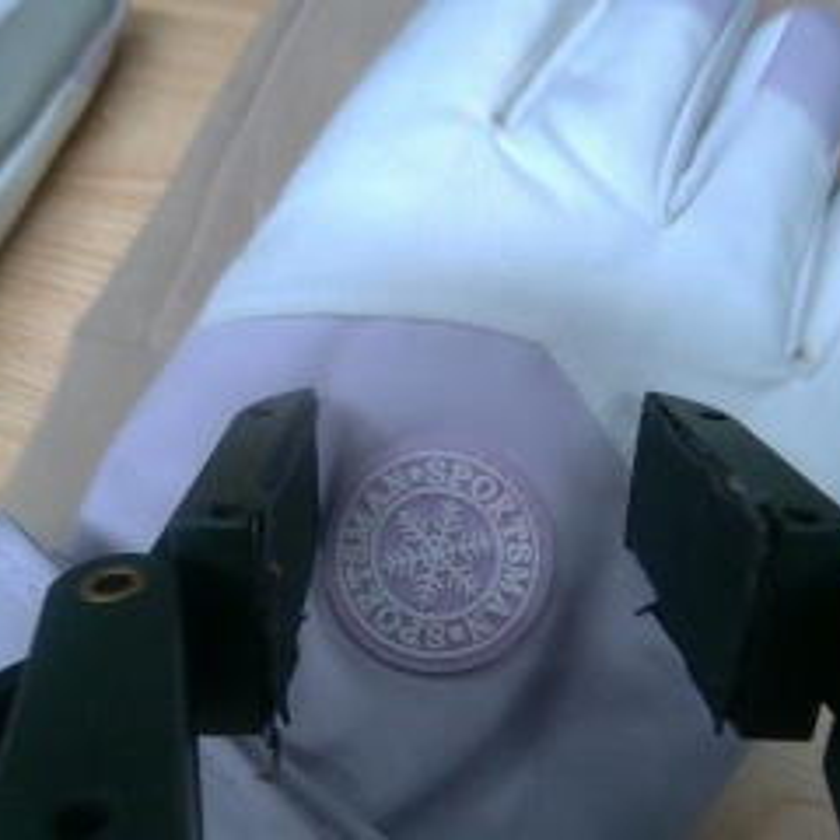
Question: Planning a pinch grasp: is the round snowflake badge @ x=439, y=558 narrower than the 0.07 metres finger gap? (yes/no)
Answer: yes

